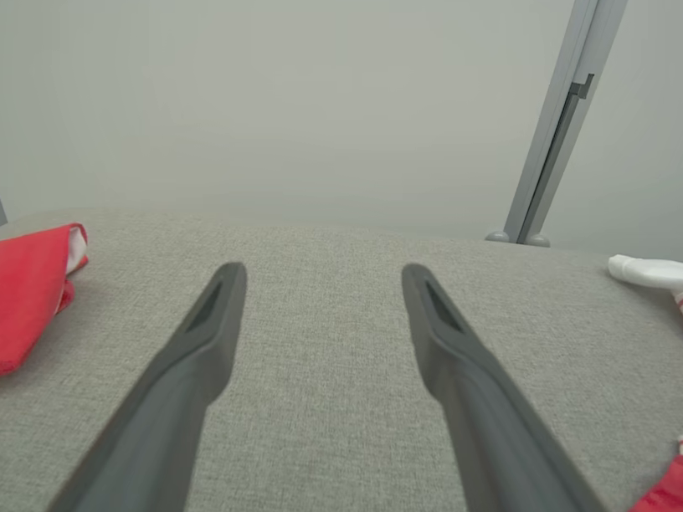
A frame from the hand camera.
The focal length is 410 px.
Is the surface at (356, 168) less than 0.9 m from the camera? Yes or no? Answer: yes
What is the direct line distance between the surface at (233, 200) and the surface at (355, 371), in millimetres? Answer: Going straight from the surface at (233, 200) to the surface at (355, 371) covers 548 mm.
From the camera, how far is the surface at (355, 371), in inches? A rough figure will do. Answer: The surface at (355, 371) is at a depth of 9 in.
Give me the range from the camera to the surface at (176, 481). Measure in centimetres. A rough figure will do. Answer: From where the picture was taken, the surface at (176, 481) is about 6 cm away.
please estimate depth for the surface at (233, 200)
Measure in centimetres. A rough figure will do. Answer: The surface at (233, 200) sits 72 cm from the camera.
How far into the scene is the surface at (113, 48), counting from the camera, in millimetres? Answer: Seen from the camera, the surface at (113, 48) lies at a depth of 606 mm.
